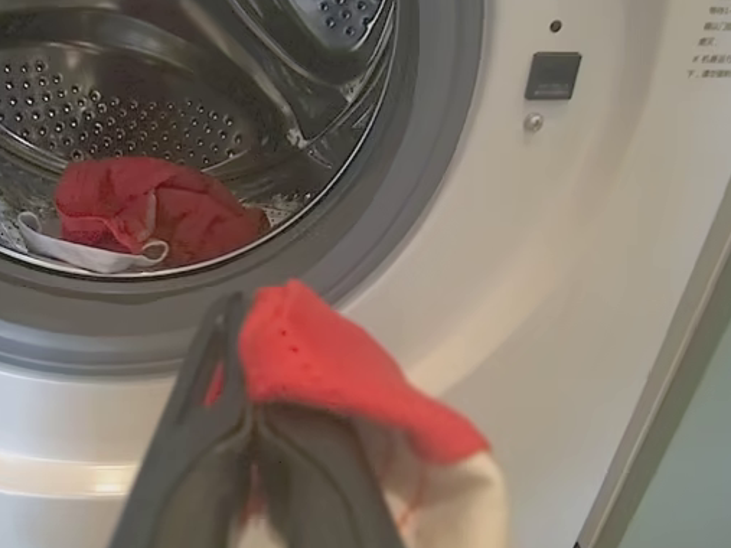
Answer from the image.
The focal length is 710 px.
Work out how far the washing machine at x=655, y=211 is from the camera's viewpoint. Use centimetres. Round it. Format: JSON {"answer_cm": 36}
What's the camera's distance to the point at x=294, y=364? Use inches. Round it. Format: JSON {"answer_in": 3}
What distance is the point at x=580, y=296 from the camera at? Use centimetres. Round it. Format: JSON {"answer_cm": 39}
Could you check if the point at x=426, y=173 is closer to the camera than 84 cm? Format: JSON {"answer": true}
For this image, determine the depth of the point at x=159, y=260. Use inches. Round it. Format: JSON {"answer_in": 17}
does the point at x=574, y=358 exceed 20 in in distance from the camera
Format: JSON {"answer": false}
